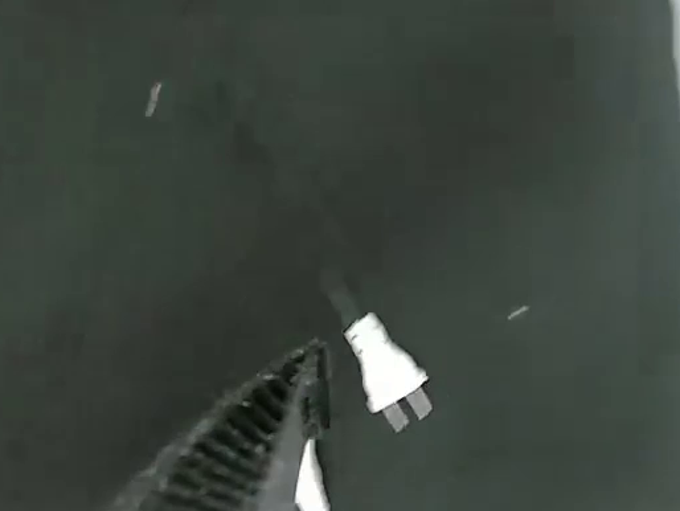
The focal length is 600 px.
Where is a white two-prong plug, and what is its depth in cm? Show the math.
Position in the image: (393, 377)
Opposite edges: (365, 390), (406, 355)
Span in the image = √((406 - 365)² + (390 - 355)²) = 54 px
Physical span ≈ 2.5 cm
Depth = focal length × physical span / span in the image = 600 × 2.5 / 54 = 27.8 cm
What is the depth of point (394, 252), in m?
0.270
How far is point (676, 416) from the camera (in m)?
0.338
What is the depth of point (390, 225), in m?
0.267
